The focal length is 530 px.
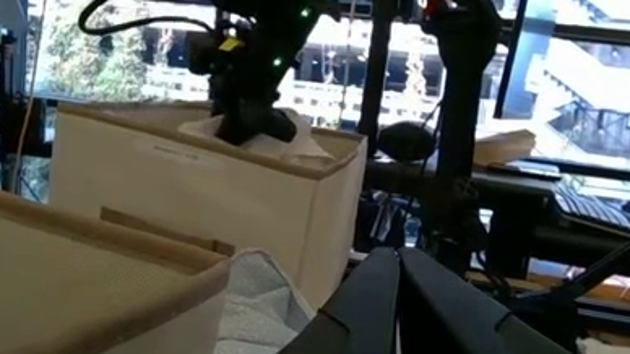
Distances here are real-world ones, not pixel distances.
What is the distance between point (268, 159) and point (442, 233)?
0.339m

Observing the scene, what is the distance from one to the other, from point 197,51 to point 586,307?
0.672 metres

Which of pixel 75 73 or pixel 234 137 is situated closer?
pixel 234 137

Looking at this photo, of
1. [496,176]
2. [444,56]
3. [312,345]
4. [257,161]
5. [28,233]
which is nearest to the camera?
[312,345]

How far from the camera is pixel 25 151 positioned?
2.679 meters

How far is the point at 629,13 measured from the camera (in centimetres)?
304.3

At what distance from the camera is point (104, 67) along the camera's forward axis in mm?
3292

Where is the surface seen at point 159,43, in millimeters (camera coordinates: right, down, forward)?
(-939, -812, 3230)

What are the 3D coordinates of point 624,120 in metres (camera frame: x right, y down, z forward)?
(1.896, -0.343, 3.136)

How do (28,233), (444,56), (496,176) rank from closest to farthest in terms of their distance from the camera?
(28,233), (444,56), (496,176)

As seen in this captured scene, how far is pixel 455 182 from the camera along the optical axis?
71.3 cm

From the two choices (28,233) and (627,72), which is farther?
(627,72)

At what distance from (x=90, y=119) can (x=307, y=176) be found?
23.6 centimetres

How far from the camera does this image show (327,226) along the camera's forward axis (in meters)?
0.574

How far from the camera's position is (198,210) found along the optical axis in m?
0.526

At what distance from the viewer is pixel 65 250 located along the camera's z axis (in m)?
0.226

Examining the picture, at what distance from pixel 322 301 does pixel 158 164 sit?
0.262 meters

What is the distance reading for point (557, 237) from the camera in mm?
1076

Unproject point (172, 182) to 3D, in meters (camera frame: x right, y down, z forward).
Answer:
(-0.141, 0.006, 0.529)

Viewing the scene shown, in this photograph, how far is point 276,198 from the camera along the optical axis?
0.502 m

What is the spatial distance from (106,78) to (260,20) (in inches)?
120.17

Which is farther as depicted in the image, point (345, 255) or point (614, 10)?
point (614, 10)

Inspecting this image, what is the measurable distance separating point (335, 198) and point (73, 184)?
0.276 metres
